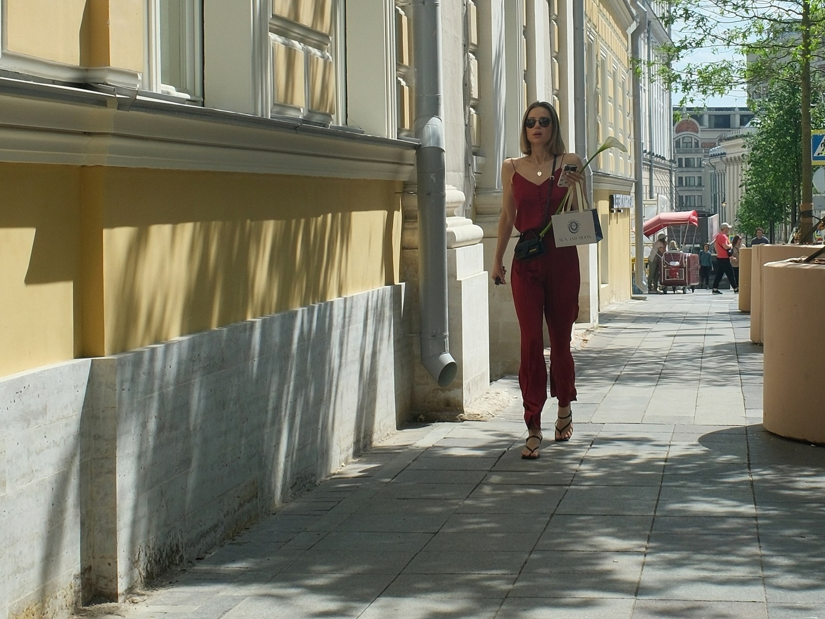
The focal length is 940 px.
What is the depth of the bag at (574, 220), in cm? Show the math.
Edge pixels: (573, 188), (573, 245)
Physical span ≈ 27.0 cm
Span in pixels = 245 − 188 = 57 px
Depth = focal length × physical span / span in pixels = 940 × 27.0 / 57 = 445.3 cm
